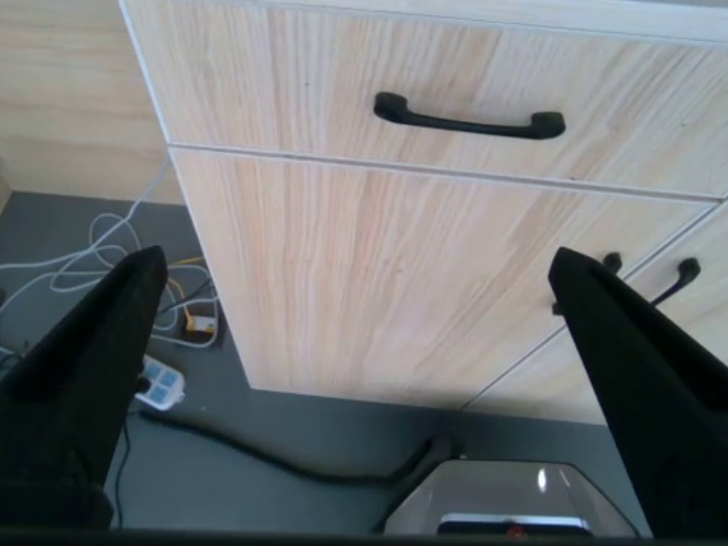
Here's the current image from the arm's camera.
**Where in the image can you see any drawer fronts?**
column 370, row 228

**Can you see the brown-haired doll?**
nope

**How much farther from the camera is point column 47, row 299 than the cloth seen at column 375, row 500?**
This photo doesn't show any cloth.

